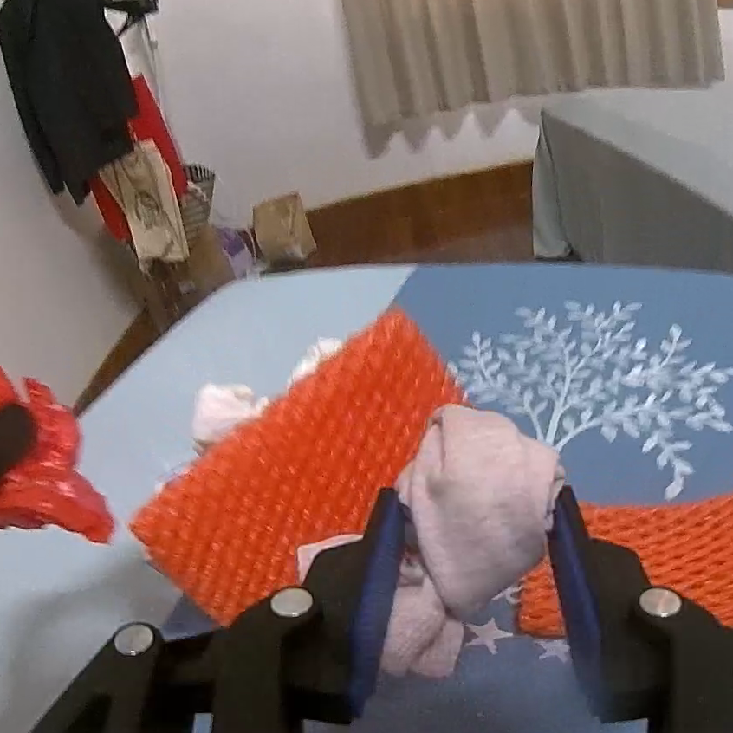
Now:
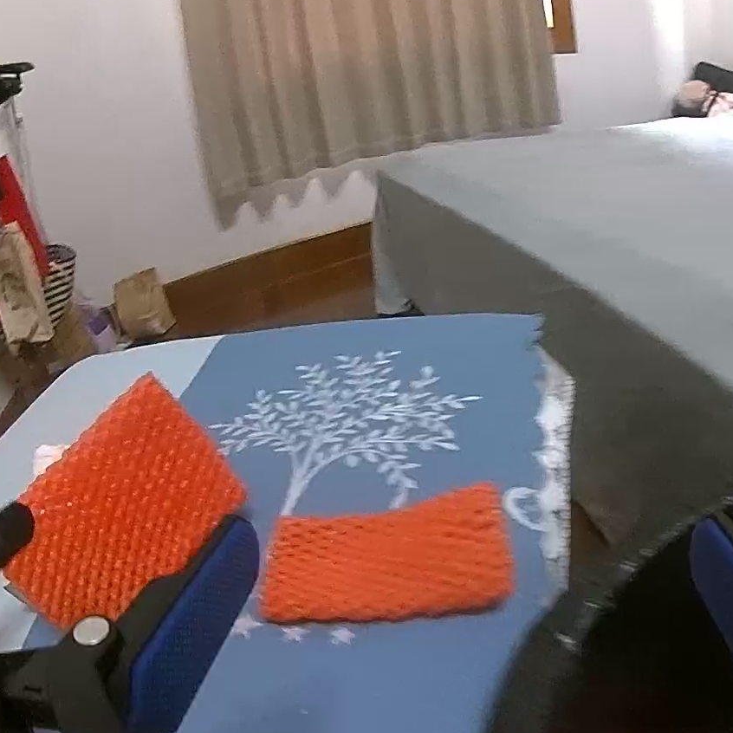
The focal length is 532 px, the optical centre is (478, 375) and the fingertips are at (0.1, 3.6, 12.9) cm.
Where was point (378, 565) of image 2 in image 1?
[675, 571]
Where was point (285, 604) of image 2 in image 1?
[548, 611]
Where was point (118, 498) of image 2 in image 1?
[354, 464]
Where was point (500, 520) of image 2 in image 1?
out of view
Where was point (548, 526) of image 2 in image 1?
out of view
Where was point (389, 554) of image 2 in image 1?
[688, 558]
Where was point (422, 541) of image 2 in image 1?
[728, 545]
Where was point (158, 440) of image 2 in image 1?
[408, 397]
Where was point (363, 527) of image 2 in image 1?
[648, 521]
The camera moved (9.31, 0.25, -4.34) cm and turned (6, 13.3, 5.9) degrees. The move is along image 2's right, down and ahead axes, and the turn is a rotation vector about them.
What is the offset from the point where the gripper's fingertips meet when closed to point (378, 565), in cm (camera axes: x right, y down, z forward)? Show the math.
In image 1: (675, 571)
Lens distortion: too large to triangulate
Depth by eye ≈ 24.9 cm
Right of the camera ≈ -5.0 cm
Down from the camera ≈ 9.4 cm
From the fingertips = (right, down, depth) - fingertips = (-5.0, 9.4, 24.9) - (0.1, 3.6, 12.9) = (-5.1, 5.8, 12.0) cm
Between the fingers? no
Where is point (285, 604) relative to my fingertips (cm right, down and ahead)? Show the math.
In image 1: (548, 611)
Lens distortion: too large to triangulate
Depth by eye ≈ 23.4 cm
Right of the camera ≈ -9.6 cm
Down from the camera ≈ 11.4 cm
From the fingertips = (right, down, depth) - fingertips = (-9.6, 11.4, 23.4) - (0.1, 3.6, 12.9) = (-9.7, 7.8, 10.5) cm
Between the fingers? no
